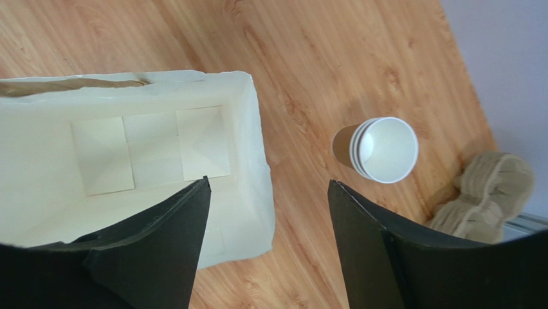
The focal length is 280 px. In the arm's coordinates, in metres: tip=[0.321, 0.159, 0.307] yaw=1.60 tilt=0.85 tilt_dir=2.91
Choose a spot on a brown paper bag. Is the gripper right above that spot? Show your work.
Brown paper bag: pixel (259, 151)
Where the gripper would land: (258, 178)
Gap right in the picture ≈ 0.000 m
Gap up in the picture ≈ 0.017 m
Picture right, in the arm's axes = (cos(yaw), sin(yaw)) = (cos(1.60), sin(1.60)) = (-0.029, 1.000)
Picture up, in the arm's axes = (-sin(yaw), cos(yaw)) = (-1.000, -0.029)
Move = gap right · picture right + gap up · picture up = 0.000 · (-0.029, 1.000) + 0.017 · (-1.000, -0.029) = (-0.017, 0.000) m
New position = tip + move = (0.321, 0.159) + (-0.017, 0.000) = (0.304, 0.159) m
Length of the move = √((-0.017)² + 0.000²) = 0.017 m
Lined up (within 0.02 m)? 0.017 < 0.02, so yes
